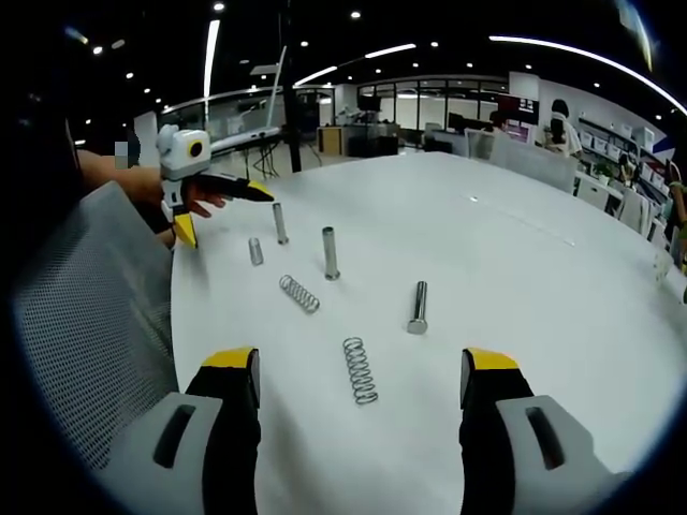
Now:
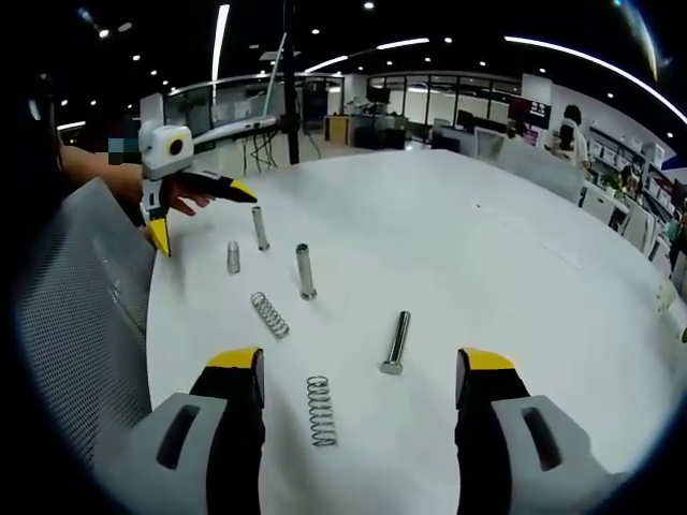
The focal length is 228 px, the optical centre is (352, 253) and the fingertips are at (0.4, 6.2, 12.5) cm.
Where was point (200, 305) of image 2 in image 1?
[226, 294]
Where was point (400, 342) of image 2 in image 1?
[421, 306]
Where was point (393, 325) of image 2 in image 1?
[413, 292]
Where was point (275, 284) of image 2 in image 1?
[299, 270]
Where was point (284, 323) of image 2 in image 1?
[315, 299]
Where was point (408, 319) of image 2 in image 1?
[425, 287]
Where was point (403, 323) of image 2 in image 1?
[421, 290]
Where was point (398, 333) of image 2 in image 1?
[418, 298]
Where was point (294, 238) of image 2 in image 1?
[311, 232]
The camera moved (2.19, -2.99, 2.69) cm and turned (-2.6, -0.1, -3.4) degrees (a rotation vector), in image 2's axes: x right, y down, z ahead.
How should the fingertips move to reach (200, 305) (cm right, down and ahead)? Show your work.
Same point in image 1: (226, 294)
Lens distortion: too large to triangulate
Estimated depth ≈ 20.5 cm
Right of the camera ≈ -16.7 cm
Down from the camera ≈ 5.7 cm
From the fingertips = (right, down, depth) - fingertips = (-16.7, 5.7, 20.5) - (0.4, 6.2, 12.5) = (-17.1, -0.5, 8.0) cm
Would the fingertips close on that exact spot? no
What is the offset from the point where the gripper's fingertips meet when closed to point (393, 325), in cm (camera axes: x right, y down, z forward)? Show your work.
Same point in image 1: (413, 292)
Lens distortion: small
Corrected for the turn = (413, 292) rotated by (2.6, 0.1, 3.4) degrees = (411, 285)
Shift in y = 285 - 325 = -40 px
Pixels from centre = 285 - 253 = 32 px
Depth = (focal length · move down - pixels from centre · move ahead) / shift = (228 · (-2.99) - 32 · 2.69) / (-40) = (-681.72 - 86.08) / (-40) = -767.8 / (-40) = 19.2 cm
Right of the camera ≈ 3.6 cm
Down from the camera ≈ 6.4 cm
From the fingertips = (right, down, depth) - fingertips = (3.6, 6.4, 19.2) - (0.4, 6.2, 12.5) = (3.2, 0.2, 6.7) cm
Would the fingertips close on that exact spot? no
